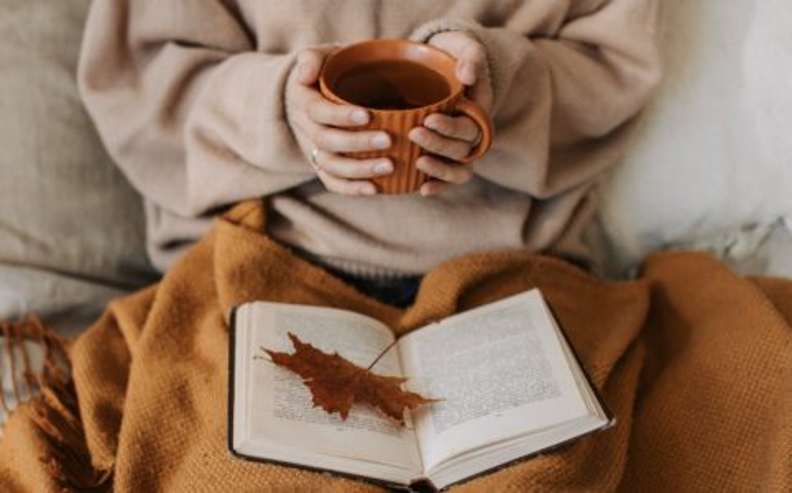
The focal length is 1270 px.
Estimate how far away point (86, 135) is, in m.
1.070
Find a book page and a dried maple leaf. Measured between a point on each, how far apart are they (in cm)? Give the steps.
Book page: pixel (488, 377), depth ~ 85.6 cm
Dried maple leaf: pixel (345, 382), depth ~ 84.3 cm
Difference across the image ~ 9.6 cm
Depth difference = 85.6 - 84.3 = 1.3 cm
Distance = sqrt(difference across the image**2 + depth difference**2) = sqrt(9.6**2 + 1.3**2) = 9.7 cm
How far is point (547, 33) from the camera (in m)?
1.014
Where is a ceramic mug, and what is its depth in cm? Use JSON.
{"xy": [400, 99], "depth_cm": 87.8}
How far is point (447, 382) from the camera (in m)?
0.862
